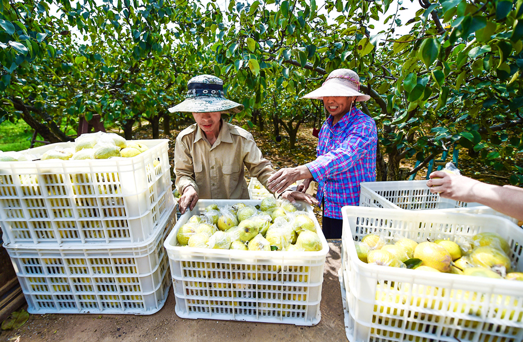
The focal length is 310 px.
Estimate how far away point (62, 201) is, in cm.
115.9
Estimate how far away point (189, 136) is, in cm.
184.6
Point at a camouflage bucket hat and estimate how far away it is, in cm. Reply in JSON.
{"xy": [206, 97], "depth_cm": 168.5}
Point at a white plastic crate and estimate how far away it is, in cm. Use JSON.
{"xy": [95, 277], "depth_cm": 122.6}
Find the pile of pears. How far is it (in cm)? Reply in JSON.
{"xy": [251, 228], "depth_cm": 125.7}
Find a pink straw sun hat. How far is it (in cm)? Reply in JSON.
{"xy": [339, 86], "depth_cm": 158.3}
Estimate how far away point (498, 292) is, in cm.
86.1
